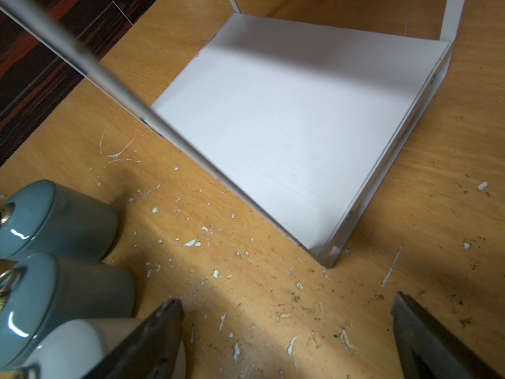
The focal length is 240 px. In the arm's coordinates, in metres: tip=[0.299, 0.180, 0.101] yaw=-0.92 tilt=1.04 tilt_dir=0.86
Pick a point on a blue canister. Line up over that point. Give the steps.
Blue canister: at (50, 218)
Where the gripper would land: (326, 318)
Gap right in the picture ≈ -0.243 m
Gap up in the picture ≈ 0.075 m
Picture right, in the arm's axes = (cos(yaw), sin(yaw)) = (cos(-0.92), sin(-0.92)) = (0.606, -0.796)
Picture up, in the arm's axes = (-sin(yaw), cos(yaw)) = (0.796, 0.606)
Move = gap right · picture right + gap up · picture up = -0.243 · (0.606, -0.796) + 0.075 · (0.796, 0.606) = (-0.088, 0.239) m
Goal = tip + move = (0.299, 0.180) + (-0.088, 0.239) = (0.211, 0.419) m
Length of the move = √((-0.088)² + 0.239²) = 0.255 m
Lined up before the move (within 0.02 m)? 0.255 ≥ 0.02, so no
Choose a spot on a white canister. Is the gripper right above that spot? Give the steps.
White canister: at (74, 348)
Where the gripper would land: (326, 318)
Gap right in the picture ≈ -0.132 m
Gap up in the picture ≈ -0.016 m
Picture right, in the arm's axes = (cos(yaw), sin(yaw)) = (cos(-0.92), sin(-0.92)) = (0.606, -0.796)
Picture up, in the arm's axes = (-sin(yaw), cos(yaw)) = (0.796, 0.606)
Move = gap right · picture right + gap up · picture up = -0.132 · (0.606, -0.796) + (-0.016) · (0.796, 0.606) = (-0.093, 0.095) m
Goal = tip + move = (0.299, 0.180) + (-0.093, 0.095) = (0.206, 0.275) m
Length of the move = √((-0.093)² + 0.095²) = 0.133 m
Lined up (within 0.02 m)? 0.133 ≥ 0.02, so no
